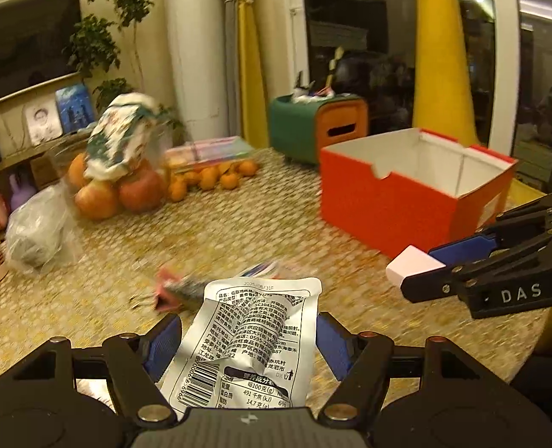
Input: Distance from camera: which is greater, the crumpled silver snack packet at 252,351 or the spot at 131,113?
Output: The spot at 131,113
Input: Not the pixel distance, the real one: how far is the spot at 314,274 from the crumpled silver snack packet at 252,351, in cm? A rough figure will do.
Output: ~24 centimeters
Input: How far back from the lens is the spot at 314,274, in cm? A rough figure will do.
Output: ~37 centimeters
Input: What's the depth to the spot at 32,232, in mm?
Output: ~355 millimeters
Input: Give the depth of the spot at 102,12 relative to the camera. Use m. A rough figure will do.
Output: ~1.28 meters
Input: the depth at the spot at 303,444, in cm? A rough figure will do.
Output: ~5 centimeters
